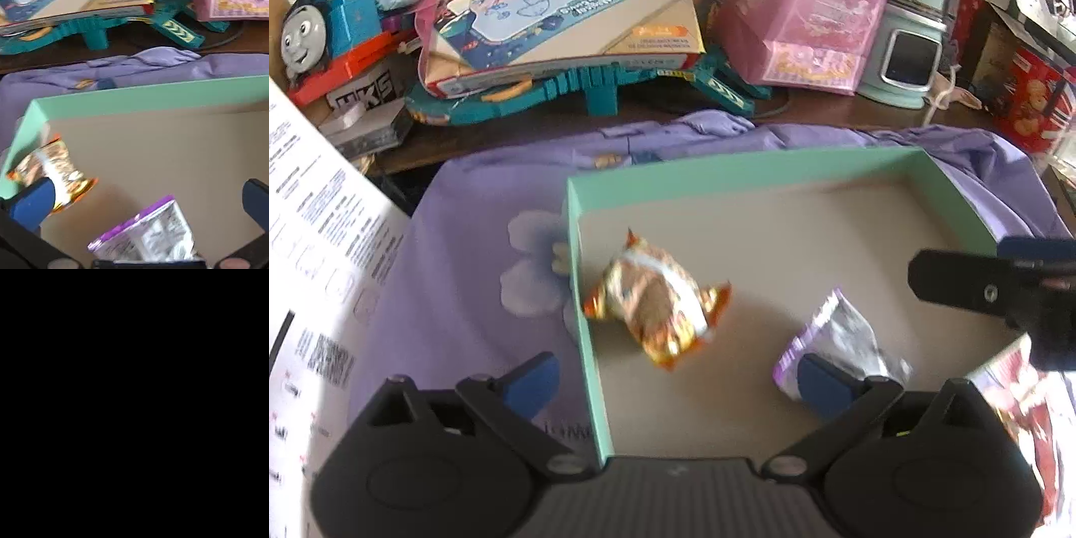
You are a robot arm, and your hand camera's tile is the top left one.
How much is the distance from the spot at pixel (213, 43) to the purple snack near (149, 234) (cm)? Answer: 33.1 centimetres
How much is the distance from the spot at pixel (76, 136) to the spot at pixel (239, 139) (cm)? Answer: 20.8 centimetres
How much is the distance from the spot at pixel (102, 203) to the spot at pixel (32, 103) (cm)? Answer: 16.5 centimetres
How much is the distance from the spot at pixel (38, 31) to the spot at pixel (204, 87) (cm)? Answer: 34.4 centimetres
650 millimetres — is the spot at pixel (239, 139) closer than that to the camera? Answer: yep
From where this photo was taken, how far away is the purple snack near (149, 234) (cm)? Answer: 25.4 centimetres
